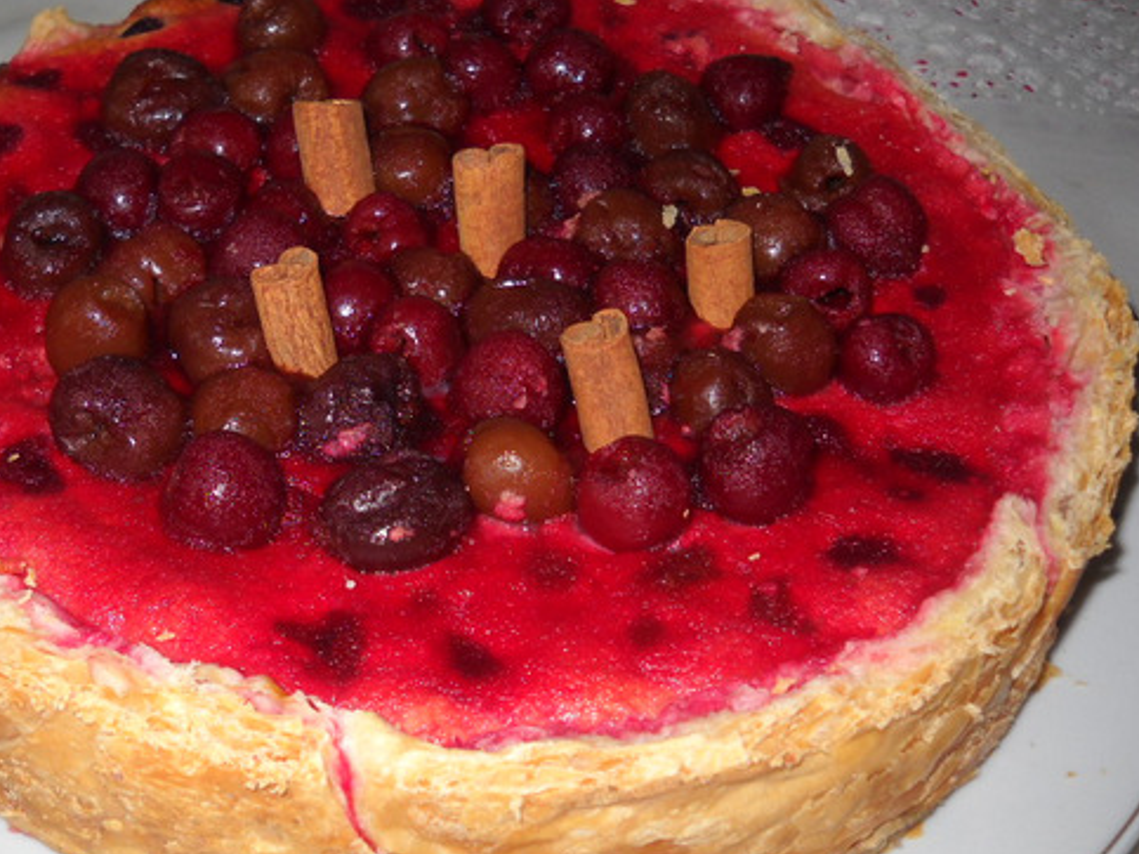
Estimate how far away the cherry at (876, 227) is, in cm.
32.5
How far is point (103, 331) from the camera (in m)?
0.30
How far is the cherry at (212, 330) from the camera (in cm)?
30.6
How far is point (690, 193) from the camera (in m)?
0.32
